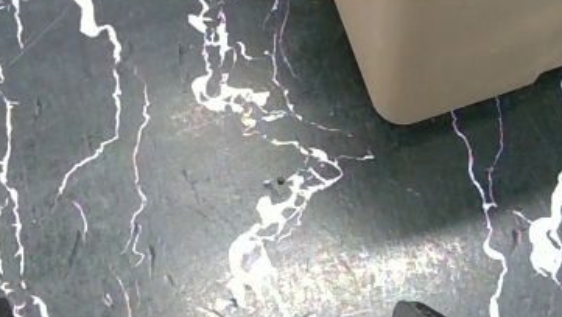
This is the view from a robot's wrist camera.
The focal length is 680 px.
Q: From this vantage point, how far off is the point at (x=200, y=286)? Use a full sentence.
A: From where the picture was taken, the point at (x=200, y=286) is about 25.2 centimeters away.
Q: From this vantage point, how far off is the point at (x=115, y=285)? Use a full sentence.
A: From where the picture was taken, the point at (x=115, y=285) is about 25.5 centimeters away.
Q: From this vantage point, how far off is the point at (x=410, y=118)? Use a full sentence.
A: From where the picture was taken, the point at (x=410, y=118) is about 24.7 centimeters away.
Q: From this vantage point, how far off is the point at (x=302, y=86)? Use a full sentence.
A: From where the picture was taken, the point at (x=302, y=86) is about 27.2 centimeters away.
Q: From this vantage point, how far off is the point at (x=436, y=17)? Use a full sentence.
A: From where the picture was taken, the point at (x=436, y=17) is about 17.3 centimeters away.
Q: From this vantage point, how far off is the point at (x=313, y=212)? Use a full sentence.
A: From where the picture was taken, the point at (x=313, y=212) is about 25.6 centimeters away.
